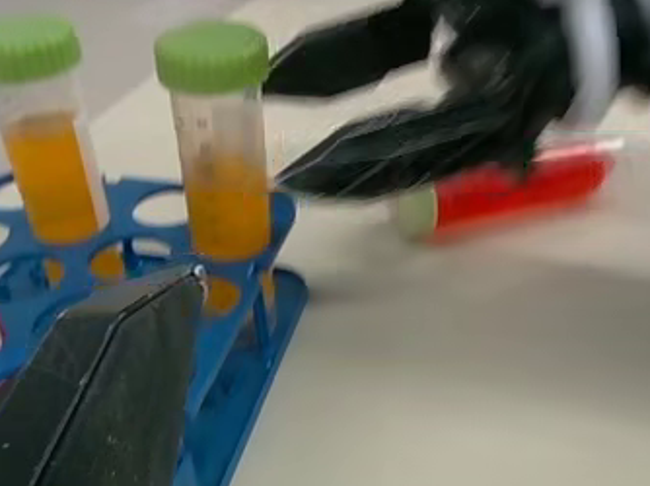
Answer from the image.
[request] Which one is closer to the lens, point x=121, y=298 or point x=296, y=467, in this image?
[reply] Point x=121, y=298.
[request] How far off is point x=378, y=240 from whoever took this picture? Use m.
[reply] Roughly 0.354 metres.
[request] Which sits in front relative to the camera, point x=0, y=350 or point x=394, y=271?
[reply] Point x=0, y=350.
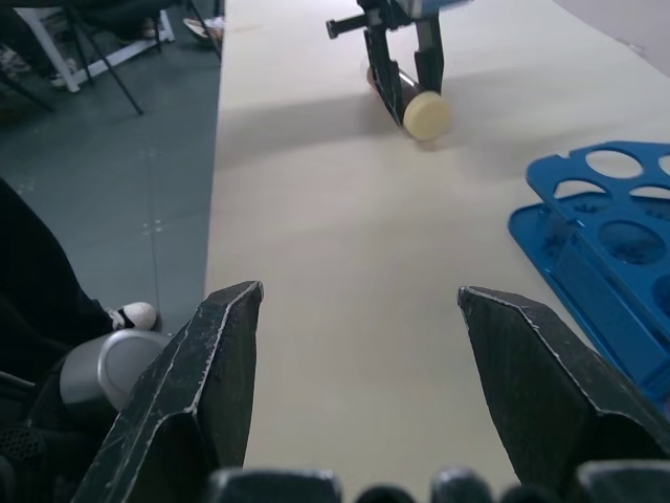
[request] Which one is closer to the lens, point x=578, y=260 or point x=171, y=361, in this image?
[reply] Point x=171, y=361.
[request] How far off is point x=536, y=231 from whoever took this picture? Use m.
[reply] Roughly 0.248 metres.
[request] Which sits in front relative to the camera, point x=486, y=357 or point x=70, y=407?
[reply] Point x=486, y=357.
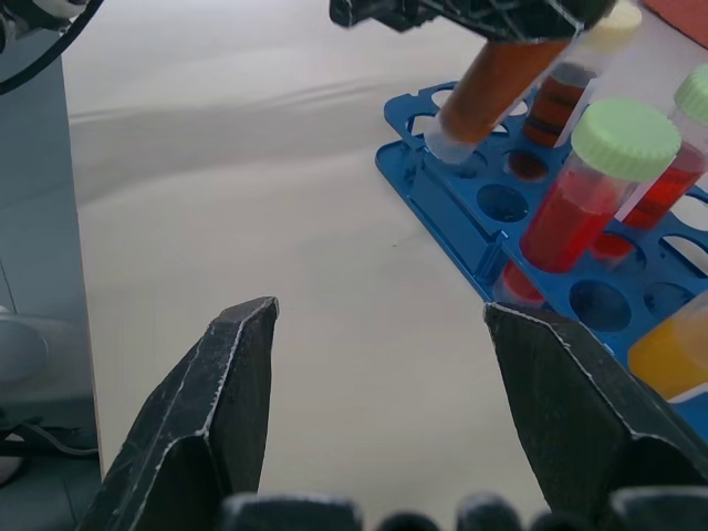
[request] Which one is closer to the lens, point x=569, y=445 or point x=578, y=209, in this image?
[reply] Point x=569, y=445.
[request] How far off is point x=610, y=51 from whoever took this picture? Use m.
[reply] Roughly 0.210 metres.
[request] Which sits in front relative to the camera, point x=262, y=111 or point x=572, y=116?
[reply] Point x=572, y=116.
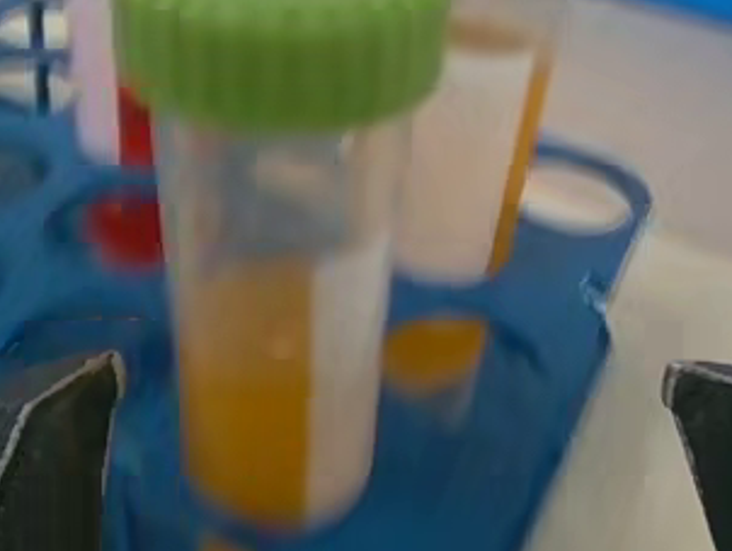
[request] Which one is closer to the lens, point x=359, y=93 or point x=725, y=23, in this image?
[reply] Point x=359, y=93.
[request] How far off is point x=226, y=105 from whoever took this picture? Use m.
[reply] Roughly 0.088 metres.
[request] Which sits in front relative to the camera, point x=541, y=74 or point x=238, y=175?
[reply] Point x=238, y=175.
